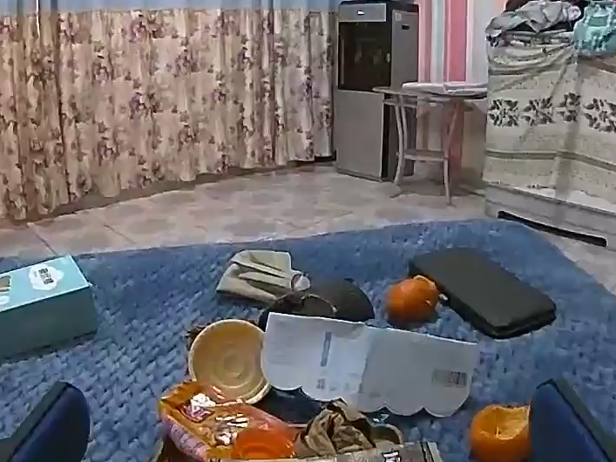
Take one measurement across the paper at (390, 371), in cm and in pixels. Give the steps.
True span ≈ 14.2 cm
Edges: (262, 351), (470, 385)
Apparent span = √((470 - 262)² + (385 - 351)²) = 211 px
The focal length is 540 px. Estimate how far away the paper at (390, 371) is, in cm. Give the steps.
Depth = focal length · true span / apparent span = 540 · 14.2 / 211 = 36.3 cm
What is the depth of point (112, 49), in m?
2.35
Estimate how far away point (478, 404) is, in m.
0.35
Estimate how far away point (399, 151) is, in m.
2.88
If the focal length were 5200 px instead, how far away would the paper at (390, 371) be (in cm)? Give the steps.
Depth = focal length · true span / apparent span = 5200 · 14.2 / 211 = 350.0 cm
